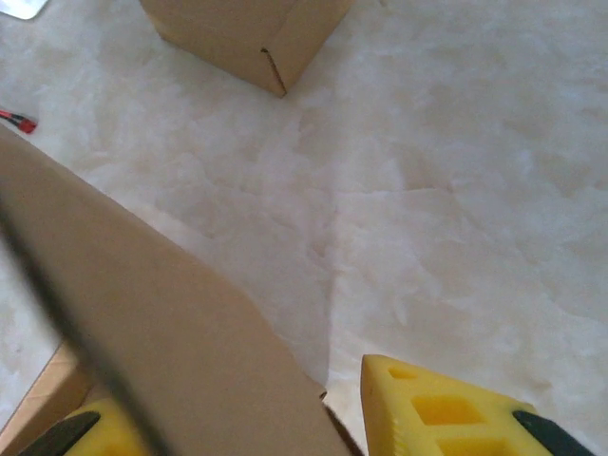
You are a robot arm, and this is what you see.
<question>Pixel (528,195) — depth (inches)? Answer in JSON.</question>
<answer>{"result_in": 9.5}</answer>
<question>Between pixel (136,155) and pixel (469,32), which is nearer the lens? Answer in JSON.</question>
<answer>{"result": "pixel (469,32)"}</answer>
<question>i need the depth for pixel (523,47)
(in inches) Answer in JSON.</question>
<answer>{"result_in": 10.5}</answer>
<question>How much larger is the depth of pixel (386,69) than that of pixel (373,272) (inches)? Answer in JSON.</question>
<answer>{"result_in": 1.5}</answer>
<question>How far does the camera sit from pixel (275,294) (inches)? Answer in JSON.</question>
<answer>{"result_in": 10.3}</answer>
<question>How far apart are pixel (469,32) and pixel (523,47) in real space, point to point (inches)? Answer in JSON.</question>
<answer>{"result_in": 1.6}</answer>
